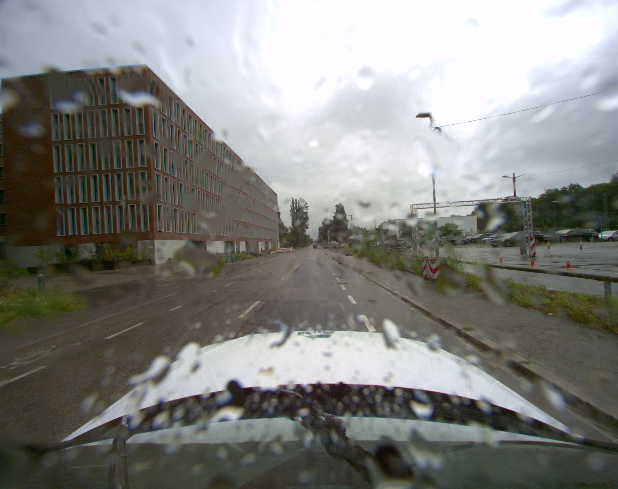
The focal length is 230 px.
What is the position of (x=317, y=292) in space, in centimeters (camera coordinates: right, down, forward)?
(13, 161, 769)

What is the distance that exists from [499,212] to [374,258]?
4745cm

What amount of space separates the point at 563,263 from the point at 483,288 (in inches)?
300

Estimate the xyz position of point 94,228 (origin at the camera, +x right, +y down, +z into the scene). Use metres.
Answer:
(-23.57, -1.53, 24.94)

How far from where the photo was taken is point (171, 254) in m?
26.9

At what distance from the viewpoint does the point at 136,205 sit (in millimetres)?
24537

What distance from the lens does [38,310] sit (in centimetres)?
621

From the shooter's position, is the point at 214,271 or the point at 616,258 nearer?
the point at 616,258

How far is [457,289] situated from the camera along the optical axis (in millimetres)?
7902

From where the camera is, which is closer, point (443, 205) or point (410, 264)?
point (410, 264)

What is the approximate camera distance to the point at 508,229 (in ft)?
45.8

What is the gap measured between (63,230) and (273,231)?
55273 mm

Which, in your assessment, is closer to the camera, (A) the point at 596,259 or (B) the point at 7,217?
(A) the point at 596,259

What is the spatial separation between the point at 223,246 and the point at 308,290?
36.2m

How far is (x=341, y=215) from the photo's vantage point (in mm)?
72167

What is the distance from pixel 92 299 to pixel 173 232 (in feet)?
71.2

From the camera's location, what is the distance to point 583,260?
34.7 ft

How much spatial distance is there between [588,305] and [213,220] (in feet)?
132

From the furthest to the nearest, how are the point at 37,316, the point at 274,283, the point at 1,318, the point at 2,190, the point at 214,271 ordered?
the point at 2,190 > the point at 214,271 > the point at 274,283 > the point at 37,316 > the point at 1,318

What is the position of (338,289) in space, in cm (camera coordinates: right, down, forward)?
(89, 161, 805)

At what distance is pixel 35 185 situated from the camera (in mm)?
25185

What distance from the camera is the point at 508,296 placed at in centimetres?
546

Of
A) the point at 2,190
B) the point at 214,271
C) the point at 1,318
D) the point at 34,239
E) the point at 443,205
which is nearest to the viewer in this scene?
the point at 1,318
